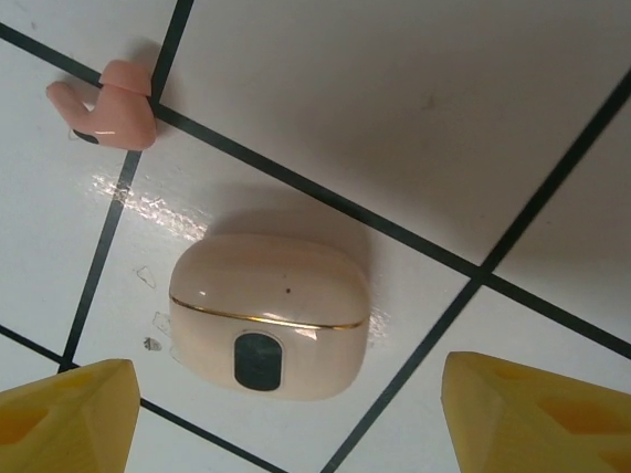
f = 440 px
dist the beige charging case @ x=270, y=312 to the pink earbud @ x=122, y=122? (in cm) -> That's roughly 5.9cm.
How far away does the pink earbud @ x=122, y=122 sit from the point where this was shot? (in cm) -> Maybe 10.7cm.
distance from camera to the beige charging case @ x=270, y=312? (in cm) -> Roughly 10.6cm.
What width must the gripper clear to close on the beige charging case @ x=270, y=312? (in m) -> Close to 0.051m.
